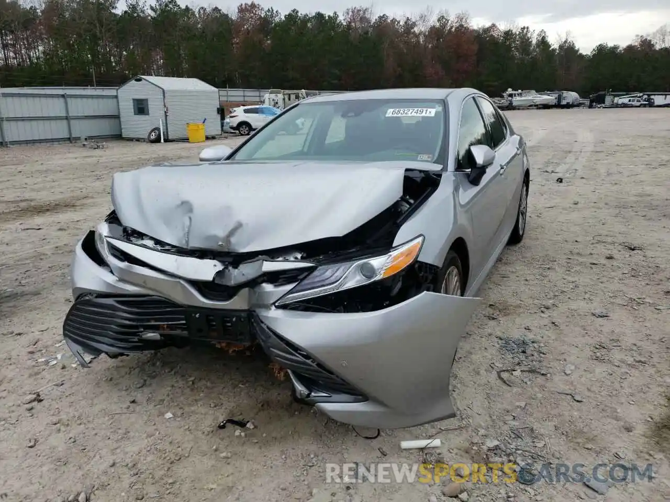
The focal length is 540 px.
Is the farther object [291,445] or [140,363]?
[140,363]

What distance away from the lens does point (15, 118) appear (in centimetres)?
1969

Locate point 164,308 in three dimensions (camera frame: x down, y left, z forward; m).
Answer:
(0.27, 0.79, 2.52)

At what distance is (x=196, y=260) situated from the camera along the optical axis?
2.44 m

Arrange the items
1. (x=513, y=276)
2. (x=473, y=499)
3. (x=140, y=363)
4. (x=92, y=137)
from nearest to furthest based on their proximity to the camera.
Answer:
(x=473, y=499) < (x=140, y=363) < (x=513, y=276) < (x=92, y=137)

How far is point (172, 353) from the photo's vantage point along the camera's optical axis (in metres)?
3.31

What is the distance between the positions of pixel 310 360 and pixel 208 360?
1150 millimetres

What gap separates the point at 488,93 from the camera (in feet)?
258

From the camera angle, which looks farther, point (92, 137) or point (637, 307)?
point (92, 137)

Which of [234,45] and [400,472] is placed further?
[234,45]

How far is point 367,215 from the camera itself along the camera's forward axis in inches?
99.7

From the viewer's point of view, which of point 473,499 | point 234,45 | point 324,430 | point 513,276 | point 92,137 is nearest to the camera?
point 473,499

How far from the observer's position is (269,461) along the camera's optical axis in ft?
7.91

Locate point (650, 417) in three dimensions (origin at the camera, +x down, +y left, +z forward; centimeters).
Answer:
(84, -158, 271)

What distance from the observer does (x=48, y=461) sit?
7.97 feet

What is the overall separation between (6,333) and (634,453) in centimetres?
382

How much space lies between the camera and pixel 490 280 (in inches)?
185

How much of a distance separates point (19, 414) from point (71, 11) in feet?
206

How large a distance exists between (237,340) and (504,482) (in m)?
1.30

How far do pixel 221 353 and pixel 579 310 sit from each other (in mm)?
2625

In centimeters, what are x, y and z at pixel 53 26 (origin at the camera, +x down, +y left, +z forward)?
(-2223, 2787, 5353)

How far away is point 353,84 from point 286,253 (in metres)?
67.7

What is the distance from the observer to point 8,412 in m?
2.80
